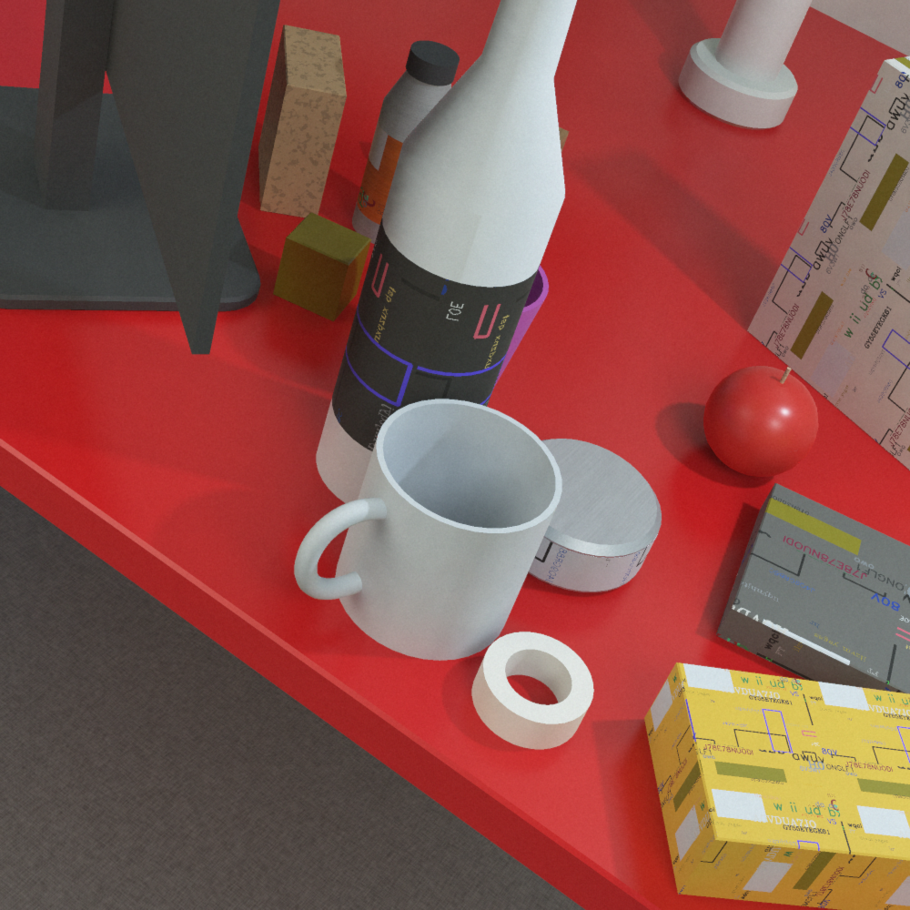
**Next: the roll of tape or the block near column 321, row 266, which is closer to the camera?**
the roll of tape

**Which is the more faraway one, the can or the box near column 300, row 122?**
the box

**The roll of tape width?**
5.1 centimeters

